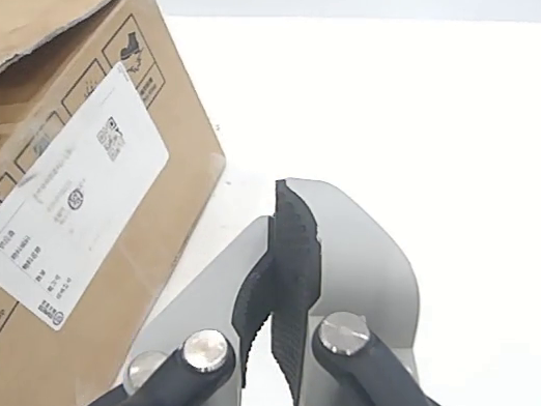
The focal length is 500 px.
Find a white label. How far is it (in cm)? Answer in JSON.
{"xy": [57, 226], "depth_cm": 24.5}
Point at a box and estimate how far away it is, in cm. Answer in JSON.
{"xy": [30, 115], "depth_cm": 21.9}
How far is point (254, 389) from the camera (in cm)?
29.6
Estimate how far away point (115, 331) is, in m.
0.302
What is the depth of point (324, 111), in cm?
41.2
